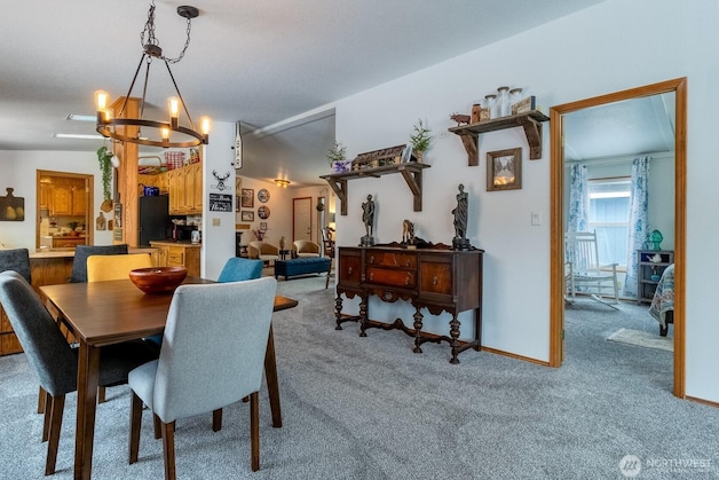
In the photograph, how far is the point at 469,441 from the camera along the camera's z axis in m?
1.87

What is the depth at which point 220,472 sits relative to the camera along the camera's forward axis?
1.62 m

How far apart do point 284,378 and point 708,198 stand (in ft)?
9.31

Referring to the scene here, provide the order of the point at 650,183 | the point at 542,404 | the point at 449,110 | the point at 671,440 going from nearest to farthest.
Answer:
the point at 671,440
the point at 542,404
the point at 449,110
the point at 650,183

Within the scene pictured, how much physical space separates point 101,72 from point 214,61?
117 centimetres

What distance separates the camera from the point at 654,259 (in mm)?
5265

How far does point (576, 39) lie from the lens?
108 inches

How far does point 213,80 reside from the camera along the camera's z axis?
389 cm

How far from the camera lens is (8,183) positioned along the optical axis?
6.69 m

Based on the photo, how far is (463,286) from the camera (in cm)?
304

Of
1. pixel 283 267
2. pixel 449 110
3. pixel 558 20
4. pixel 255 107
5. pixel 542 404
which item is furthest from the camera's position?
pixel 283 267

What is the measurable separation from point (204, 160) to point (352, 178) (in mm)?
2320

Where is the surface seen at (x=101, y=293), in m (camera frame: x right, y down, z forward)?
(-1.43, 0.30, 2.13)

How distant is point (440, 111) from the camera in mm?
3554

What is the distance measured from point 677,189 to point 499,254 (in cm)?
122

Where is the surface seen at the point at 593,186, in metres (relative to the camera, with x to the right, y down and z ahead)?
(3.79, -0.87, 6.24)

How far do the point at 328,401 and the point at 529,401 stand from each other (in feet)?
3.94

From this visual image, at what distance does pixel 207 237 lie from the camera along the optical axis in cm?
527

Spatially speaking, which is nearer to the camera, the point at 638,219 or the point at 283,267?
the point at 638,219

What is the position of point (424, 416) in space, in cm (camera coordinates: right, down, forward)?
(35, 97, 212)

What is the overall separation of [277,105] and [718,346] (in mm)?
4566

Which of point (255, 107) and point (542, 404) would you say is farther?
point (255, 107)

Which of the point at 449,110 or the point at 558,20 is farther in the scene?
the point at 449,110
